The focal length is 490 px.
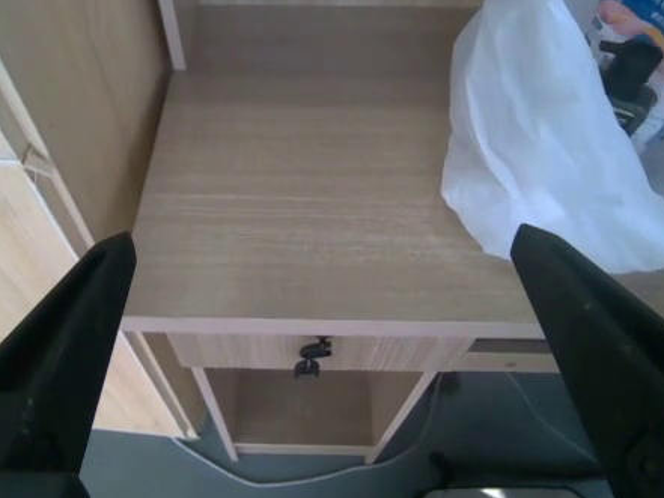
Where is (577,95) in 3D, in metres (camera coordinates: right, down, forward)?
(0.184, -0.116, 0.406)

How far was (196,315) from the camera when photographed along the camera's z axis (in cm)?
39.5

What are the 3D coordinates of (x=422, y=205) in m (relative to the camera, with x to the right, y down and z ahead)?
(0.084, -0.040, 0.486)

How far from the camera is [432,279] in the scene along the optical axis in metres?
0.438

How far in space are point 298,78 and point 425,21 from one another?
8.20 inches

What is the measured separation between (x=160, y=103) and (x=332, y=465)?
2.562 feet

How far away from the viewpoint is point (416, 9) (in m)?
0.693

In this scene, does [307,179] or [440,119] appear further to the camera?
[440,119]

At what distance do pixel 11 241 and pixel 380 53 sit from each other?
1.522ft

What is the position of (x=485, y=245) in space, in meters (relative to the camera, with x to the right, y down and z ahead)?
(0.130, -0.002, 0.447)

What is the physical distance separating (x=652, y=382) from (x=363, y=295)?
1.098 feet

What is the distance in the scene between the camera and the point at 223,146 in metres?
0.510

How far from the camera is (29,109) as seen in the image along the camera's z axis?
0.321m

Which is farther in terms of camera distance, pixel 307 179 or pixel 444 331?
pixel 307 179

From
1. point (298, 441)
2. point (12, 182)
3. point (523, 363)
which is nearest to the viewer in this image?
point (12, 182)

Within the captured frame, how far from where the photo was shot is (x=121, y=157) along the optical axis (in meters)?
0.484

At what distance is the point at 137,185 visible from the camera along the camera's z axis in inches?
20.79

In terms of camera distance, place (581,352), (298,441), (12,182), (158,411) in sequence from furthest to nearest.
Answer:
(298,441) → (158,411) → (12,182) → (581,352)

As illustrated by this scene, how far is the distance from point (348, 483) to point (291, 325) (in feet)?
2.375

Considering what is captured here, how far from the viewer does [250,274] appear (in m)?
0.422

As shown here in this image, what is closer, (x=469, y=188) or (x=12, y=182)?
(x=12, y=182)

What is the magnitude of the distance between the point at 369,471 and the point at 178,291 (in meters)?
0.765

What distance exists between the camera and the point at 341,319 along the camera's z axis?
0.406m
